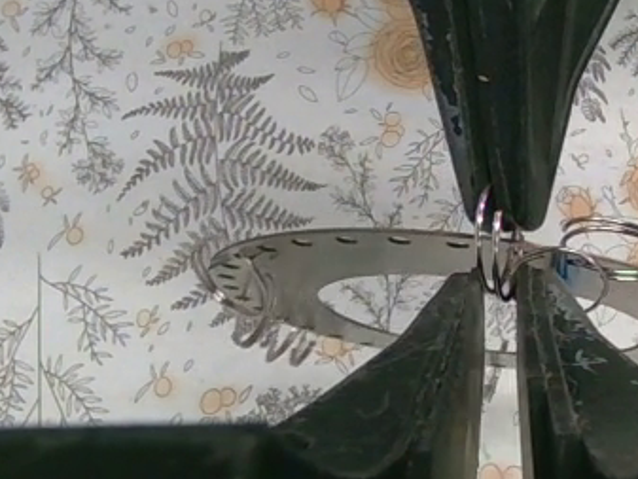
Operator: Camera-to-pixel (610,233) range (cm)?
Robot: 37.6 cm from the camera.
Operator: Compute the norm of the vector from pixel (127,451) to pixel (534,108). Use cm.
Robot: Around 10.6 cm, point to point.
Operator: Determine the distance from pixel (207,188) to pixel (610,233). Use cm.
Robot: Looks like 20.0 cm.
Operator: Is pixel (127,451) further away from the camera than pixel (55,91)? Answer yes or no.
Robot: no
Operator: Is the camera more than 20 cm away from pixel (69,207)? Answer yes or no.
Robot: yes
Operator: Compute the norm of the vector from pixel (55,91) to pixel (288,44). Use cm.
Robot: That's roughly 12.1 cm.
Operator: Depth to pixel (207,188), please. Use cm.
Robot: It's about 42.6 cm away.
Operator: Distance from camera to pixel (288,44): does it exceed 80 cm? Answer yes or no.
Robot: no
